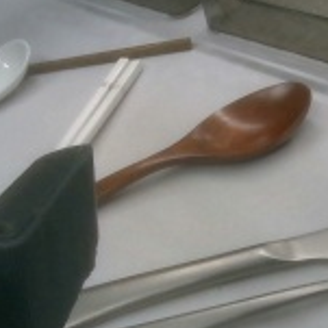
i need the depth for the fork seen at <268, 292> 181 millimetres.
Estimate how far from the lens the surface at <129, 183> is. 232 millimetres.
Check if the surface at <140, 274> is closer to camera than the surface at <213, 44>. Yes.
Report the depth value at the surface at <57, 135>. 286 millimetres.
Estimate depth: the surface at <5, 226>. 72 millimetres.
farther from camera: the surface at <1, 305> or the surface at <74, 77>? The surface at <74, 77>.
